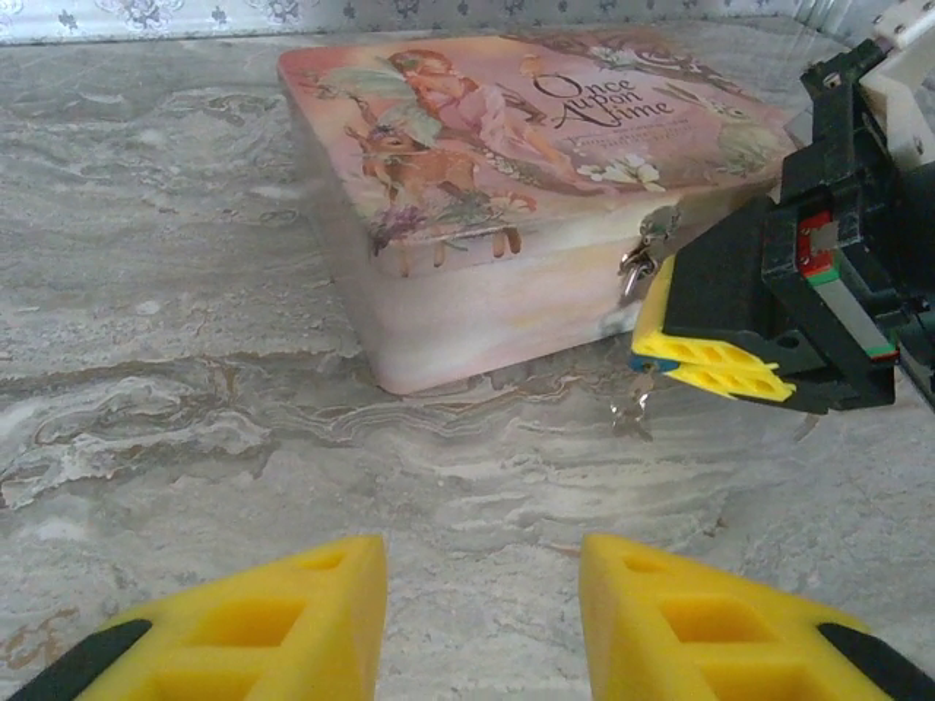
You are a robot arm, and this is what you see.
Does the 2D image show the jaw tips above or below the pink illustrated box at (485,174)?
below
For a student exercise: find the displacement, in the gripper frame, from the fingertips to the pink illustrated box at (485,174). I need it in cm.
0.1 centimetres right, 3.6 centimetres up and 17.3 centimetres forward
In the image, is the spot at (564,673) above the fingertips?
no
